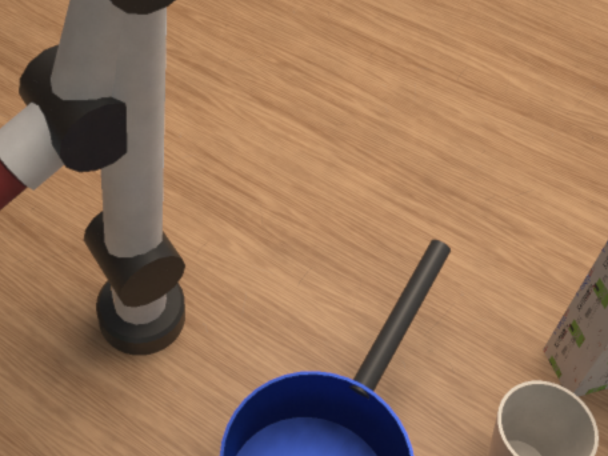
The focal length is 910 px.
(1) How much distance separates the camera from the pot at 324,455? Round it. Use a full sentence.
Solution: The pot at 324,455 is at a depth of 91 cm.
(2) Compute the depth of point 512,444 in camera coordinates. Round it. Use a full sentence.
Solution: Point 512,444 is at a depth of 93 cm.
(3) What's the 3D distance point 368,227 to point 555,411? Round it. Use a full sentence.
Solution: As the crow flies, point 368,227 to point 555,411 is 30 cm.
